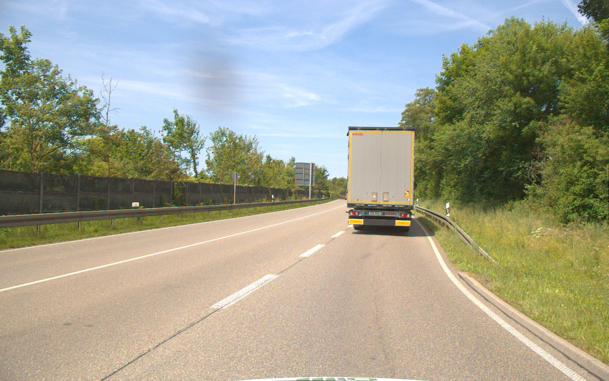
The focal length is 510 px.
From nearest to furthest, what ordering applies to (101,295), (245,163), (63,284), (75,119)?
(101,295) → (63,284) → (75,119) → (245,163)

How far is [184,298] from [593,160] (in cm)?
1880

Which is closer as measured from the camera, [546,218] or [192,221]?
[546,218]

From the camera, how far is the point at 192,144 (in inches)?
1941

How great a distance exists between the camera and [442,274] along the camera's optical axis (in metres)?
10.3

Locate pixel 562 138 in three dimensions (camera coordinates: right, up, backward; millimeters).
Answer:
(10907, 1993, -22067)

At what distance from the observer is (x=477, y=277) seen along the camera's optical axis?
9.82 metres

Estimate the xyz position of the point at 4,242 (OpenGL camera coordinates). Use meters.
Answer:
(-7.99, -1.38, -13.42)

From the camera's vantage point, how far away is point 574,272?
1031 centimetres

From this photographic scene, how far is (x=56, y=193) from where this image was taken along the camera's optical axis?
1796cm

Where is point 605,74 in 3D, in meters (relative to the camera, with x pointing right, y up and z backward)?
(10.42, 3.78, -18.00)

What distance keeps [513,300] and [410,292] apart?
1.58 m

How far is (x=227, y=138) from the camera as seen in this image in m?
45.9

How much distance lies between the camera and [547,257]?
1247 cm

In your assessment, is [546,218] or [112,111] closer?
[546,218]

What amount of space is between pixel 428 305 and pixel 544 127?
2425 centimetres

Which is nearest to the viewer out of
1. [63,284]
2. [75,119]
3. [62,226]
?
[63,284]

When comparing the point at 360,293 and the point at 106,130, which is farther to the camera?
the point at 106,130

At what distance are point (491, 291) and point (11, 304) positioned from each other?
7067 mm

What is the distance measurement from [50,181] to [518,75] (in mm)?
23609

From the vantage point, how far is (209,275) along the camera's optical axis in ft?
31.3

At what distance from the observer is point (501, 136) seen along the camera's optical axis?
29.5 meters

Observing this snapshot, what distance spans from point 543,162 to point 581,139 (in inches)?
203
